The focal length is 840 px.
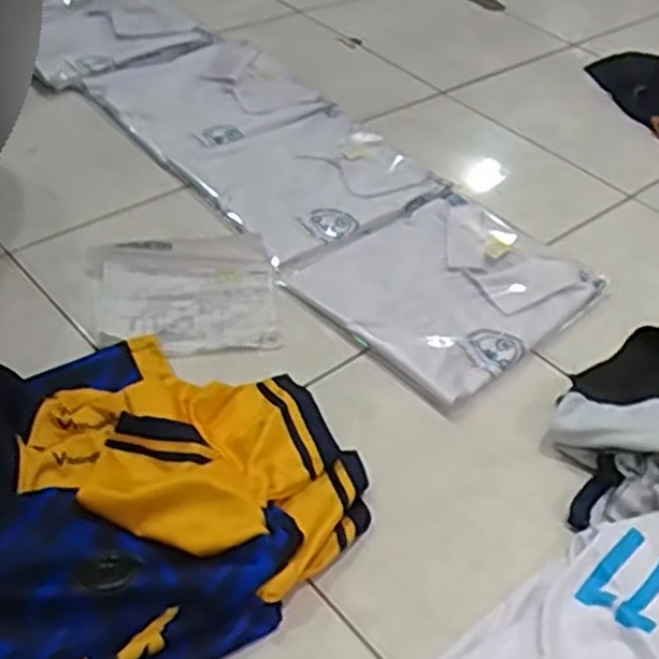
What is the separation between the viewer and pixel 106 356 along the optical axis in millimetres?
858

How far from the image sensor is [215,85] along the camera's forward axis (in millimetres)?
1263

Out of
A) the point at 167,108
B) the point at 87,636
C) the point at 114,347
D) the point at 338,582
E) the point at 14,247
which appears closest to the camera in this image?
the point at 87,636

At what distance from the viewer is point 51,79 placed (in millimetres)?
1139

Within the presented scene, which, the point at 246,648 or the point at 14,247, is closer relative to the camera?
the point at 246,648

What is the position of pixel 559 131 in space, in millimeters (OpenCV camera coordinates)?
(397, -341, 1425)

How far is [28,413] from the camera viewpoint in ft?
2.557

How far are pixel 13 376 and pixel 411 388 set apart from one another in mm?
401

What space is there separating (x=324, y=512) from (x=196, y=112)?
2.202 feet

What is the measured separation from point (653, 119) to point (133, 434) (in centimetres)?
98.0

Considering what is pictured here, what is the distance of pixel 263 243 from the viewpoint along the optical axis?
3.350 feet

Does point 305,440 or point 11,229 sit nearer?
point 305,440

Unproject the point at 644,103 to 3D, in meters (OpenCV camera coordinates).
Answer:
(0.531, -0.381, 1.386)

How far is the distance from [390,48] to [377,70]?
5.1 cm

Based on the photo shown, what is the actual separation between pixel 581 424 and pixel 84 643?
49.8cm

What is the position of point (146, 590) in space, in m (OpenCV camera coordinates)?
(-0.145, 0.208, 0.679)

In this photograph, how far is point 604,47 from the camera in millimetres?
1516

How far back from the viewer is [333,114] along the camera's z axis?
4.116 feet

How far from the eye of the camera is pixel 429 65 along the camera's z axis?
5.224 feet

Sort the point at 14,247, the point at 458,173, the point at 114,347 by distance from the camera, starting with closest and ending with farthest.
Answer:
the point at 114,347
the point at 14,247
the point at 458,173

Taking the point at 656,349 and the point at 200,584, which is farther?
the point at 656,349

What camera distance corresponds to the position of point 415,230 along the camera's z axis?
3.544 feet

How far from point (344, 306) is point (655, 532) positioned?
1.327ft
